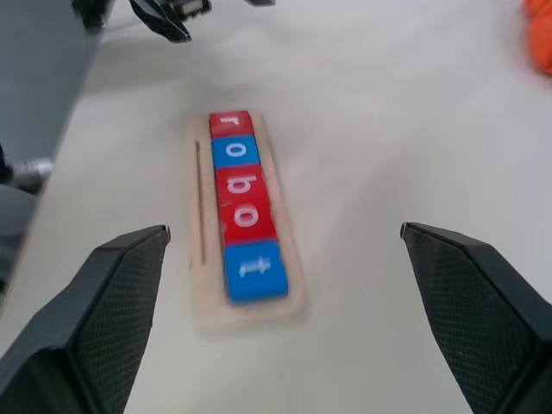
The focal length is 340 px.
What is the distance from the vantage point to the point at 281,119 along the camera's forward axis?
278 millimetres

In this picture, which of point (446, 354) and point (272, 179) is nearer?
point (446, 354)

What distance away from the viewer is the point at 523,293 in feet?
0.20

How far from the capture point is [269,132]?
0.27 m

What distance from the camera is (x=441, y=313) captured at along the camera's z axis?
0.08 meters

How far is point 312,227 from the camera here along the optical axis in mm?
210

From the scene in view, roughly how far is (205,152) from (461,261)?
21.1 cm

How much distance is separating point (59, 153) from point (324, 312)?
0.23 meters

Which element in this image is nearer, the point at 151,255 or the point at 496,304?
the point at 496,304

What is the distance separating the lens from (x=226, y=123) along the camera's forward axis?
0.876 feet

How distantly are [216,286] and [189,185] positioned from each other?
3.25 inches

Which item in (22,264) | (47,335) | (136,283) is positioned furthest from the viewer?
(22,264)

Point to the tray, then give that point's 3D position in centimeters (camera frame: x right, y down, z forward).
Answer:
[200,259], at (-4.2, 3.1, 20.1)

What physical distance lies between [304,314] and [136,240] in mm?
118

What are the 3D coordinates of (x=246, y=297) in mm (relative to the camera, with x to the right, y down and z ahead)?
(-14, 49, 184)

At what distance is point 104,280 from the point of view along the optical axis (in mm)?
64

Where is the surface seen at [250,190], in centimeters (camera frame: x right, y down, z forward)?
(-1.4, -1.1, 22.7)

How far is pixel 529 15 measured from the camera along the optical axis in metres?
0.39
